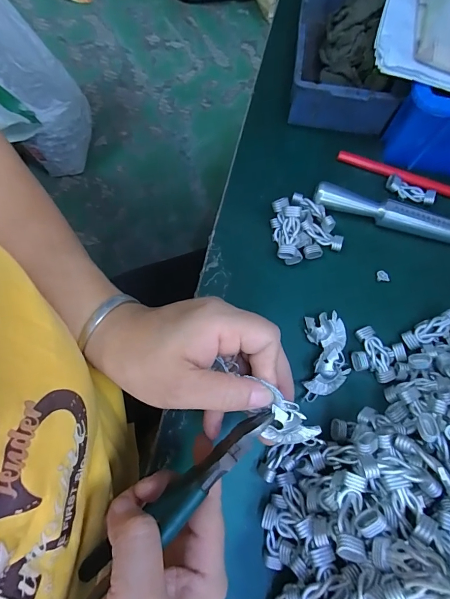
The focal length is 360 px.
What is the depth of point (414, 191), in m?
0.321
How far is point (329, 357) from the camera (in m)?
0.278
